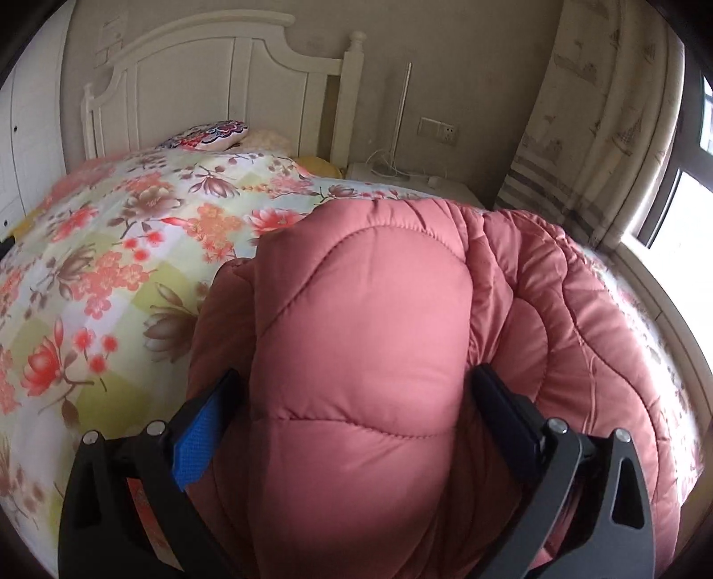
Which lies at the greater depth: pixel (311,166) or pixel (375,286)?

pixel (311,166)

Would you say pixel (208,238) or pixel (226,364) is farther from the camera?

pixel (208,238)

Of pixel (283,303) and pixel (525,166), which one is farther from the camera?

pixel (525,166)

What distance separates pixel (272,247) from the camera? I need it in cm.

9.4 centimetres

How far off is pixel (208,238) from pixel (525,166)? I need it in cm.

100.9 centimetres

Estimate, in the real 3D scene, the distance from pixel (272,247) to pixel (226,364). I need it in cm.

5.5 centimetres

